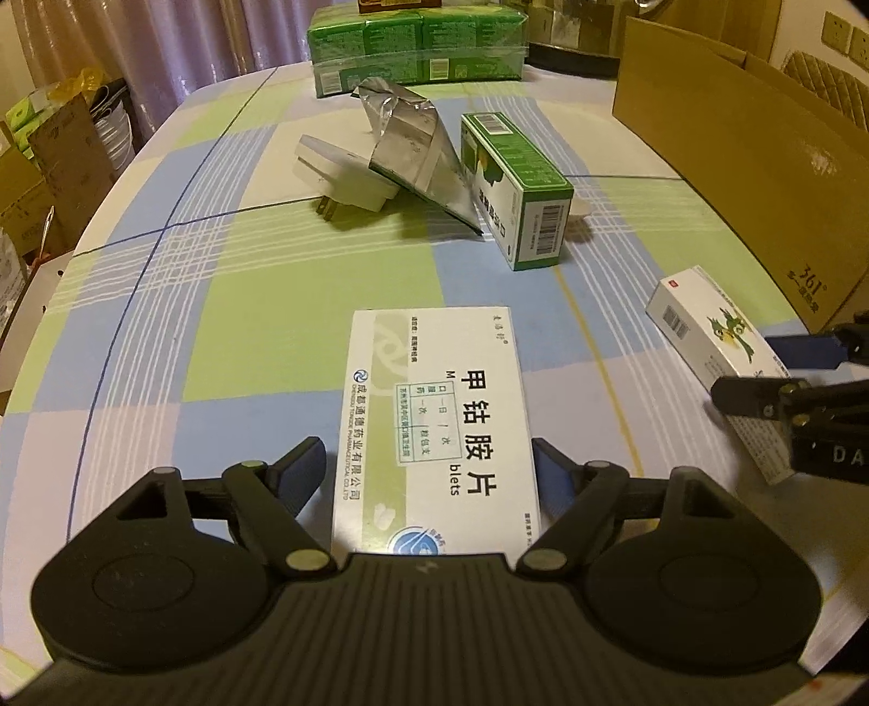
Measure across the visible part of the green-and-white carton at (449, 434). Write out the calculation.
Actual span: about 6.4 cm
Endpoints: (340, 432), (529, 436)
Span in pixels = sqrt((529 - 340)^2 + (436 - 432)^2) = 189 px
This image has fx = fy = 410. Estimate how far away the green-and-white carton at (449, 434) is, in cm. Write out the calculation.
Depth = focal length * actual span / span in pixels = 410 * 6.4 / 189 = 13.9 cm
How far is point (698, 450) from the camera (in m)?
0.154
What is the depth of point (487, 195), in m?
0.231
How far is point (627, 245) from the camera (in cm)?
23.4
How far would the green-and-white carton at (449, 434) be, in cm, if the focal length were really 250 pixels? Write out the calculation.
Depth = focal length * actual span / span in pixels = 250 * 6.4 / 189 = 8.5 cm
